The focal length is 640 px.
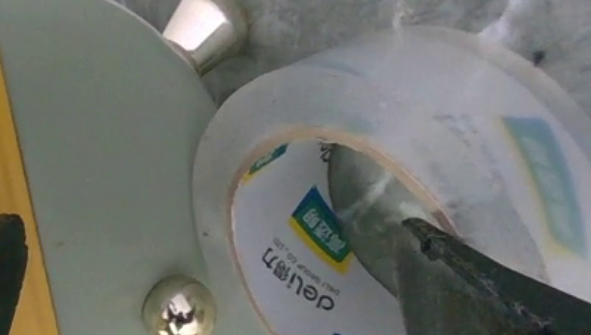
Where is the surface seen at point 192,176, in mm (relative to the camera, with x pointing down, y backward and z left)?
(3, -189, 31)

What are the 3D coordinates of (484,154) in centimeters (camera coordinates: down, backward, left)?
(-0.3, -13.1, -3.7)

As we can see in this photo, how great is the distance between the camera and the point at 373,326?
7.85 inches

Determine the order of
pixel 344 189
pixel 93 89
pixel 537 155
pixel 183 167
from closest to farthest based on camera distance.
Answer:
pixel 537 155 → pixel 93 89 → pixel 183 167 → pixel 344 189

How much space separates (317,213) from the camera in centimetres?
21.0

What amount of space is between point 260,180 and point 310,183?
0.03m

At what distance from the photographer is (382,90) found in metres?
0.14

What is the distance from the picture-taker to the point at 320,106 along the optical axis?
14.3cm

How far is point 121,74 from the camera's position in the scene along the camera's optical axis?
16.2 cm

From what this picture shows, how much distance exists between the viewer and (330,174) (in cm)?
21.6

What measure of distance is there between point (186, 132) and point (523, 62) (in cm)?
9.1

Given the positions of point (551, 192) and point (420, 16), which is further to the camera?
point (420, 16)

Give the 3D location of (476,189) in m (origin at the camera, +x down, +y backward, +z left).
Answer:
(0.004, -0.130, -0.035)

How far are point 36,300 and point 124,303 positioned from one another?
0.03 metres

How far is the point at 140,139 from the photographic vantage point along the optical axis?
173mm

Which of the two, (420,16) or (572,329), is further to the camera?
(420,16)

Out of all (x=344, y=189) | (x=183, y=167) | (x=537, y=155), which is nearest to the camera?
(x=537, y=155)

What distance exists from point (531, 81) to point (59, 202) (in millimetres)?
118

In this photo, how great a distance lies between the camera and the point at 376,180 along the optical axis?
0.674 feet

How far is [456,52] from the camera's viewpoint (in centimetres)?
15.2

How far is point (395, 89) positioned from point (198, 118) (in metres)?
0.07

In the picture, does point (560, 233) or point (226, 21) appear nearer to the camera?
point (560, 233)

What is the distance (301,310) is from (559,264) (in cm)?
8.0
